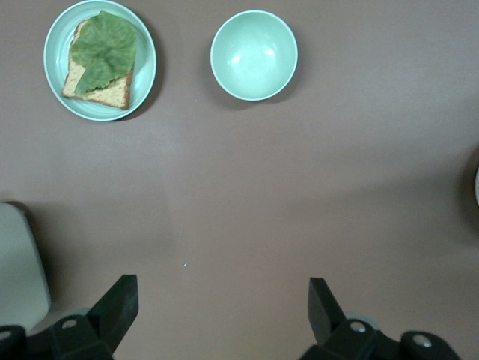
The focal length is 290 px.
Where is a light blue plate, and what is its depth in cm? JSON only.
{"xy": [62, 30], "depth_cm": 49.6}
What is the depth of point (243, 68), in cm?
49.5
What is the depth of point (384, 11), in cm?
47.9
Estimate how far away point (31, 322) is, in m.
0.526
